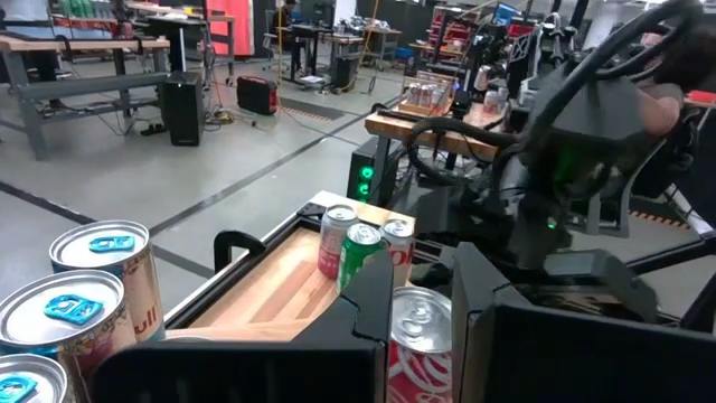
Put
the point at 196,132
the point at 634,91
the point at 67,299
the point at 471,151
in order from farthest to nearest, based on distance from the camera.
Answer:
the point at 196,132
the point at 471,151
the point at 634,91
the point at 67,299

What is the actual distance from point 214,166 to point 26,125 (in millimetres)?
1339

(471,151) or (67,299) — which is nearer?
(67,299)

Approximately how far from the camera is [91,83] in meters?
2.971

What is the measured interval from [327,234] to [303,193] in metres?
2.263

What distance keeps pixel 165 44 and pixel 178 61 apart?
0.894 feet

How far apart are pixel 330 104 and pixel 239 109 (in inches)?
50.55

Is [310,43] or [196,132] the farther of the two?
[310,43]

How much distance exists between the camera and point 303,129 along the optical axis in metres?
4.212

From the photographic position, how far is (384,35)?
5.483 m

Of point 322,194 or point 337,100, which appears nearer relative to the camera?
point 322,194

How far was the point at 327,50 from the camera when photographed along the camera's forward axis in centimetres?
576.5

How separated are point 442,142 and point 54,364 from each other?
1613 mm

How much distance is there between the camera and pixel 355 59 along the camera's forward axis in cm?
544.1

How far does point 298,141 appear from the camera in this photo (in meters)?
3.861

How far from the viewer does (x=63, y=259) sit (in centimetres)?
20.9

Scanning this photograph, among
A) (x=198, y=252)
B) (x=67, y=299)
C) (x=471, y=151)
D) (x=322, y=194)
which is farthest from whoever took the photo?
(x=198, y=252)

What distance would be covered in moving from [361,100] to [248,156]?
8.511 ft

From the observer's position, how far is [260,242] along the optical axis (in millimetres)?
662

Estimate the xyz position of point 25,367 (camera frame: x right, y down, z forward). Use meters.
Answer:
(-0.140, 0.068, 0.150)

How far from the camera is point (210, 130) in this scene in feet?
12.593

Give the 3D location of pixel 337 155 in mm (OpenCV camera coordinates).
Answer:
(-231, -496, 3648)

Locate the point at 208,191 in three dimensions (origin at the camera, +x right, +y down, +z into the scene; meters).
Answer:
(-1.125, -0.093, 2.682)
